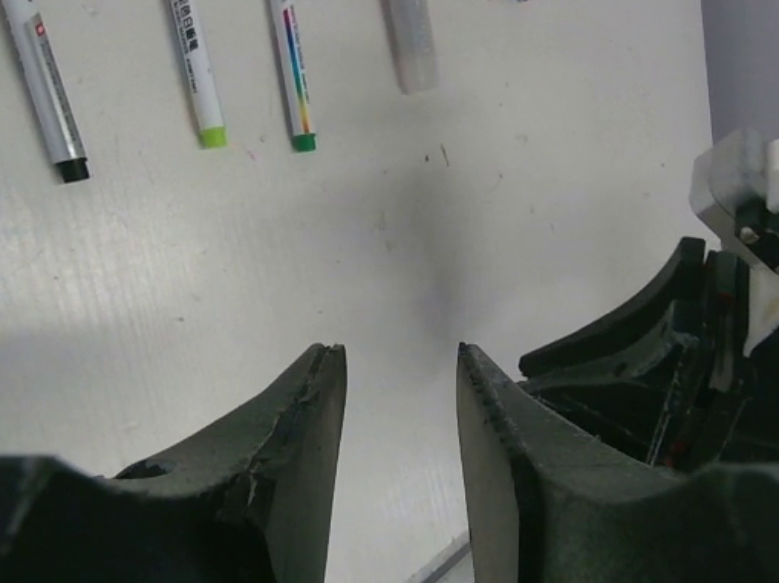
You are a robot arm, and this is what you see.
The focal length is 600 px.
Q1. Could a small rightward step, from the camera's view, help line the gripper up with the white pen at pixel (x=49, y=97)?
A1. No

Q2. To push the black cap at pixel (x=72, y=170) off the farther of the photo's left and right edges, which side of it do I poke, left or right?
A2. Left

